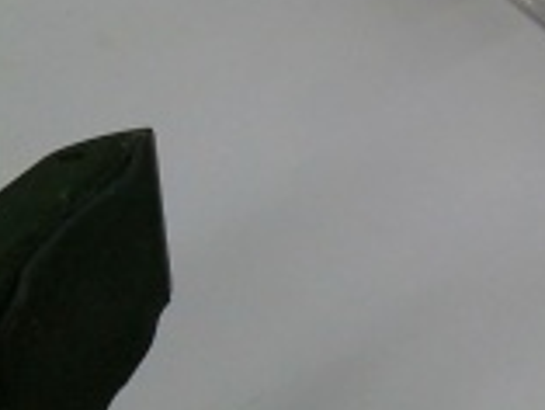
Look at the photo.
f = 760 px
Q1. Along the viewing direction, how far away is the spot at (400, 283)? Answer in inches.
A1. 11.0

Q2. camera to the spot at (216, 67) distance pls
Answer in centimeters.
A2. 32.6

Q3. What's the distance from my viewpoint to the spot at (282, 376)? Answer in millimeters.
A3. 255

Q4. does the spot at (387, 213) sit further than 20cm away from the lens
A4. Yes.

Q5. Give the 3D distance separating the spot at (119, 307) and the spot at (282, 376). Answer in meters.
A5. 0.177

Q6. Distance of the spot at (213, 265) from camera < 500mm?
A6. Yes.

